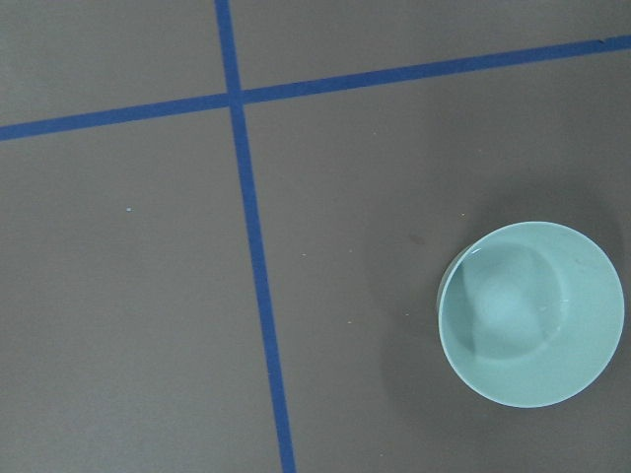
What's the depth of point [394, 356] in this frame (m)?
~0.345 metres
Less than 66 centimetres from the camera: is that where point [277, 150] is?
Yes
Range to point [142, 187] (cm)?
~33.2 centimetres
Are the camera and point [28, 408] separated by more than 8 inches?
Yes
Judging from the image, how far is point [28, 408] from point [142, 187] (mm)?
~187 millimetres
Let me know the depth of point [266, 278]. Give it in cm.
~33.8 centimetres
